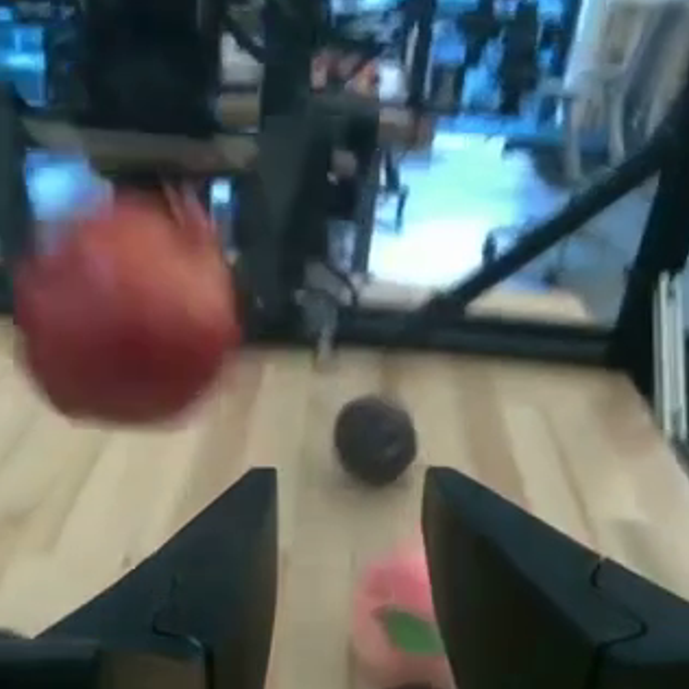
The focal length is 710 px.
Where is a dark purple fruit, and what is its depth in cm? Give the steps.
Pixel: (376, 437)
Opposite edges: (375, 397), (375, 485)
Size in the image = 485 - 397 = 88 px
True size ≈ 6.8 cm
Distance from the camera = focal length · true size / size in the image = 710 · 6.8 / 88 = 54.9 cm
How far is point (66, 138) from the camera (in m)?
0.26
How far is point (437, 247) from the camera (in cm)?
348.5
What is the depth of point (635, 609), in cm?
6.3
